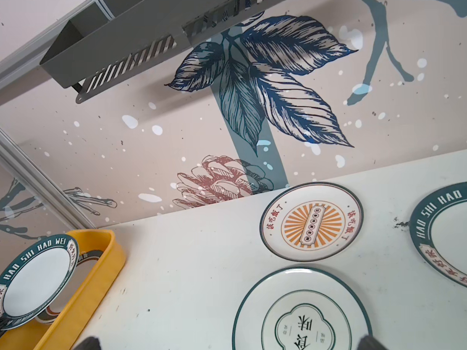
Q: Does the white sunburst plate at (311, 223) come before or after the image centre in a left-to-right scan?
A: After
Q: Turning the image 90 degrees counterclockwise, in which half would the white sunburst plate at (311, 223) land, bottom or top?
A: Top
